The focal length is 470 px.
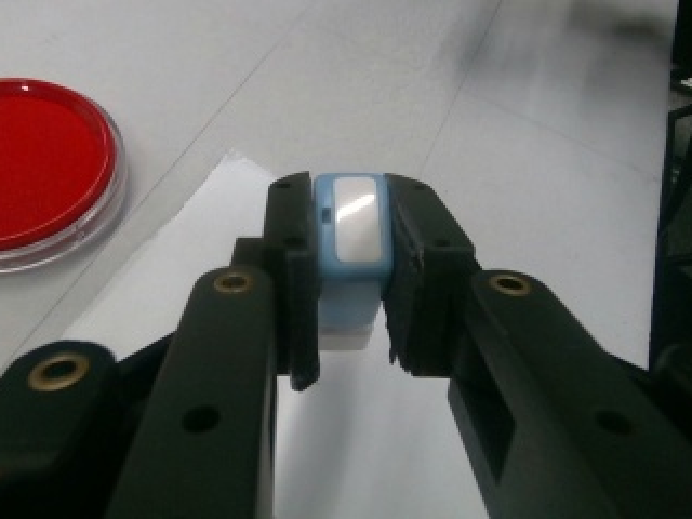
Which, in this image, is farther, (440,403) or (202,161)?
(202,161)

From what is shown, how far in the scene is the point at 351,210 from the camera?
0.334ft

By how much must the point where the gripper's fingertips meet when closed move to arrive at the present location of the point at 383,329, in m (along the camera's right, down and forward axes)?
(0.016, 0.030, 0.062)

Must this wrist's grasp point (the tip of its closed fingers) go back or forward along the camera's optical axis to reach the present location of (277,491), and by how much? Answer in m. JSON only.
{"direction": "forward", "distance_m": 0.029}

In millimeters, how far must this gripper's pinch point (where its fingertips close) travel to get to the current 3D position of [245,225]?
79

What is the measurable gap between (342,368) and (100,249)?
95 millimetres

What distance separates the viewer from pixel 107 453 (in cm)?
5.8

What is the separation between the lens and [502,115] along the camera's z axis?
240 millimetres

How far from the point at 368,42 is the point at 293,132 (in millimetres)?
79

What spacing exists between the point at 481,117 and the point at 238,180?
0.411 feet

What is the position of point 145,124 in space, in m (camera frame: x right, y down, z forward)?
(-0.084, -0.057, 0.191)

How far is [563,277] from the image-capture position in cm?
19.8

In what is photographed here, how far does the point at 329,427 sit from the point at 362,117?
0.138m

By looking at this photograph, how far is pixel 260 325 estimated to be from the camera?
6.9cm

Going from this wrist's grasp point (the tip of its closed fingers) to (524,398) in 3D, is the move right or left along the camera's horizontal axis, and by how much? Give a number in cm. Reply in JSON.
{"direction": "right", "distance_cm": 2.6}

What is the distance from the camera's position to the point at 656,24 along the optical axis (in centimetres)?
31.1

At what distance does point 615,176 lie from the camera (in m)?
0.235

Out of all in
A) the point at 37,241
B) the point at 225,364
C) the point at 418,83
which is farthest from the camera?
the point at 418,83

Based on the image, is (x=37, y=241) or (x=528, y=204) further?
(x=528, y=204)

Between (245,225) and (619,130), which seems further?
(619,130)

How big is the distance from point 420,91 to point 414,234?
16.7 cm

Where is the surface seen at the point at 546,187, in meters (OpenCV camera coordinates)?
(0.091, -0.033, 0.221)

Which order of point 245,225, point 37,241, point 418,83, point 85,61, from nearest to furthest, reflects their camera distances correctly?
point 37,241 < point 245,225 < point 85,61 < point 418,83

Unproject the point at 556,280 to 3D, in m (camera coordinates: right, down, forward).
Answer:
(0.085, 0.008, 0.197)

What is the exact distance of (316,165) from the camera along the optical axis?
7.86 inches

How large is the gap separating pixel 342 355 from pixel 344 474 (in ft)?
0.123

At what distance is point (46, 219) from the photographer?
0.148 meters
